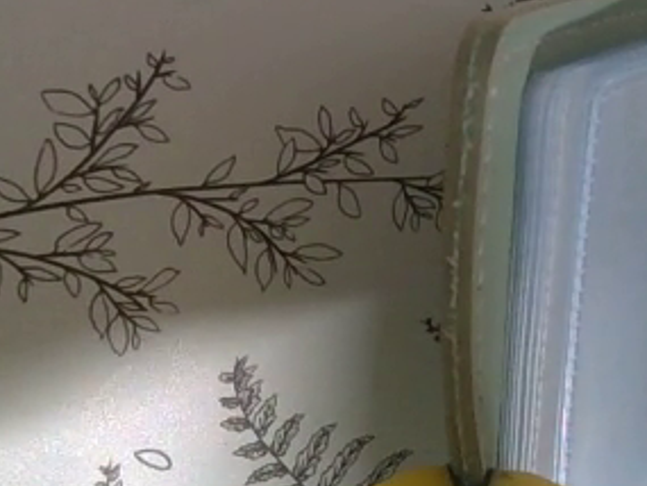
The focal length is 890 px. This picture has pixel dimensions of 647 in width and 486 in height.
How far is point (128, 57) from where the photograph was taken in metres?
0.099

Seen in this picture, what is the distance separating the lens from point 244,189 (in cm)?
11.0

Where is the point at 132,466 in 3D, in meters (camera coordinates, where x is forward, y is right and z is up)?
(0.116, -0.023, -0.028)

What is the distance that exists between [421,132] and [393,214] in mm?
12

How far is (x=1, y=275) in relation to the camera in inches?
3.99

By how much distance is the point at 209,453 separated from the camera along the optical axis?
120 millimetres

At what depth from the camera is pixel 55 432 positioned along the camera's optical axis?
110mm

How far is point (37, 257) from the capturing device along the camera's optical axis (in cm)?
10.2

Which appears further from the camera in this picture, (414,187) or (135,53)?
(414,187)

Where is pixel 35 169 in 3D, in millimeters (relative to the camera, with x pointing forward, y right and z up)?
(99, -30, 8)

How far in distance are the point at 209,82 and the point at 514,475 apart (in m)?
0.055

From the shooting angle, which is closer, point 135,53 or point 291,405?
point 135,53

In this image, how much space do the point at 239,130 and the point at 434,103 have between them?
2.7 centimetres

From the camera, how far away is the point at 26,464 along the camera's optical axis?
0.361 feet

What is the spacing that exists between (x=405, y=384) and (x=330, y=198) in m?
0.033

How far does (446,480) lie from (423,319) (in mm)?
42

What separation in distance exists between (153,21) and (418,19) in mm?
33

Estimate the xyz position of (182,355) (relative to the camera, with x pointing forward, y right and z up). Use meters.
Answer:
(0.114, -0.017, -0.014)

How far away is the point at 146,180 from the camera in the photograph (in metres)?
0.104

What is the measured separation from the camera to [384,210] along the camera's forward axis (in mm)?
119
